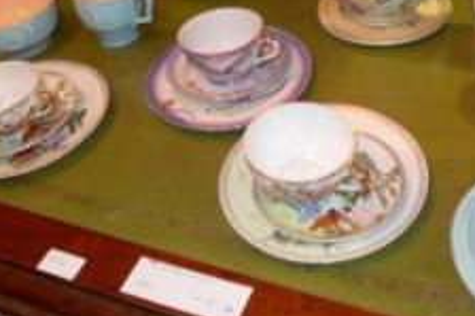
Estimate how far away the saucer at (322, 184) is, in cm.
63.3
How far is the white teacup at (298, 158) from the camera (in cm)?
66.2
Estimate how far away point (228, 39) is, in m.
0.79
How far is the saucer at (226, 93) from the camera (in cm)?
78.4
